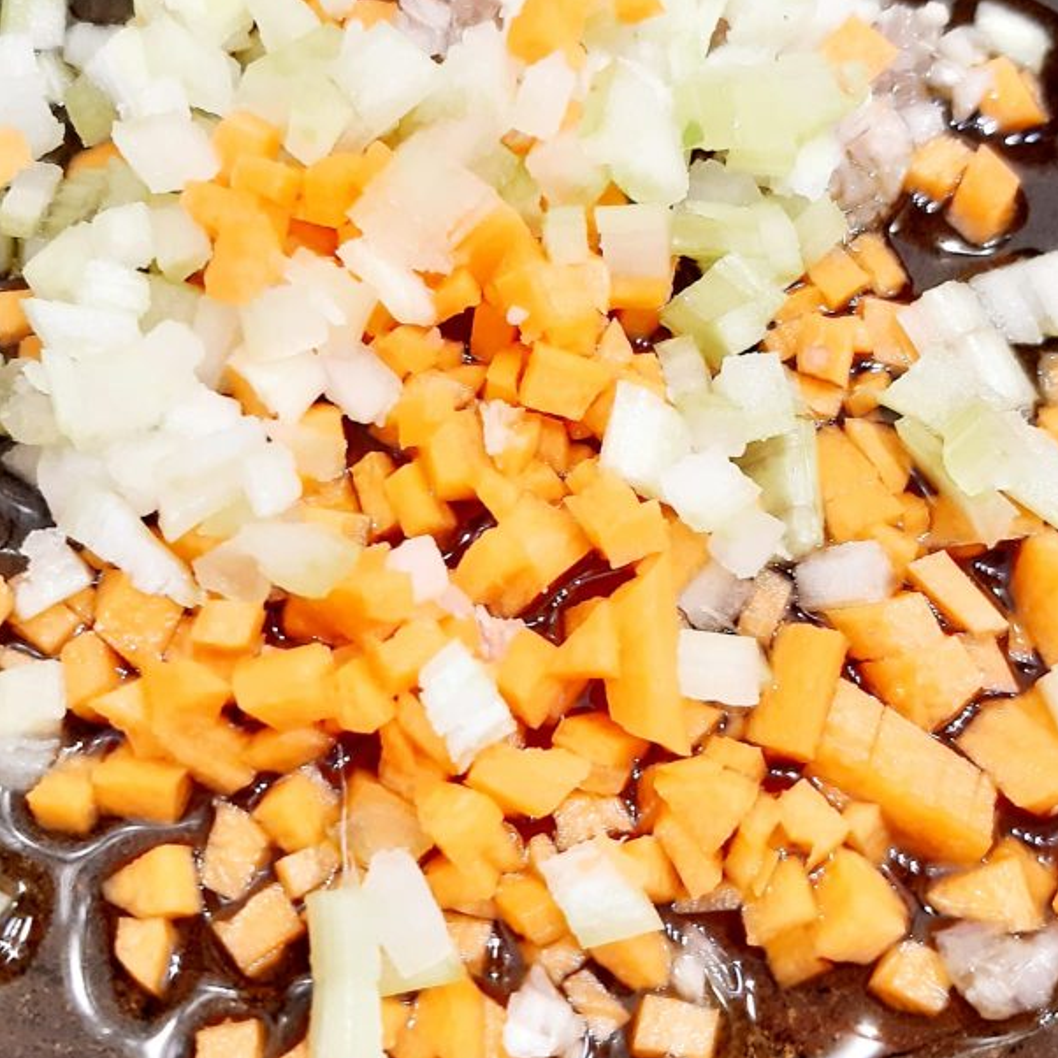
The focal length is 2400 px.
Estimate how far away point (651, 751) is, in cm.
23.0
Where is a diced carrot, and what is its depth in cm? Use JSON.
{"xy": [905, 777], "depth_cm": 22.5}
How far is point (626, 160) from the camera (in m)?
0.240
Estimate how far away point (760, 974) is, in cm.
22.6
